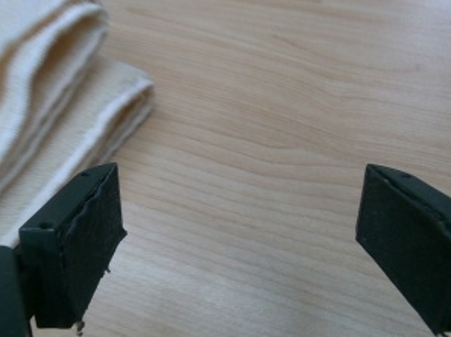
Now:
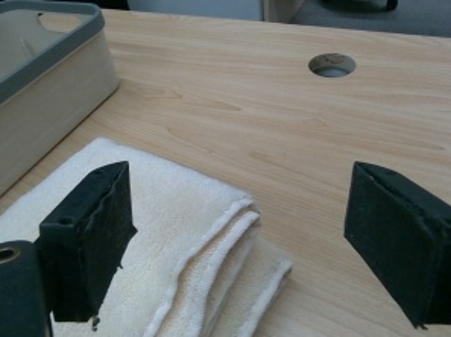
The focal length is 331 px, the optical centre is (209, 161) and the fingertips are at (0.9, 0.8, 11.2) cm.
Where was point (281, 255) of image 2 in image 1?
[140, 74]
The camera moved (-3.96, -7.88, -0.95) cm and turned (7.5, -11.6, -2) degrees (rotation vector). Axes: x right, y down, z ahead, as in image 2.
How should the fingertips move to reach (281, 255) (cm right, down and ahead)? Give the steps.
Same point in image 1: (140, 74)
Lens distortion: small
Without the rotation = (140, 74) rotated by (-7.5, 11.6, 2) degrees = (211, 119)
Shift in y = 119 − 255 = -136 px
Pixels from centre = 119 − 161 = -42 px
Depth = (focal length × move down − pixels from centre × move ahead) / shift = (331 × (-7.88) − (-42) × (-0.95)) / (-136) = (-2608.28 − 39.9) / (-136) = -2648.18 / (-136) = 19.5 cm
Right of the camera = (x − centre x) × depth / focal length = (281 − 209) × 19.5 / 331 = 4.2 cm
Down from the camera = (y − centre y) × depth / focal length = (255 − 161) × 19.5 / 331 = 5.5 cm
Offset = (right, down, depth) − fingertips = (4.2, 5.5, 19.5) − (0.9, 0.8, 11.2) = (3.3, 4.7, 8.3) cm
Between the fingers? no
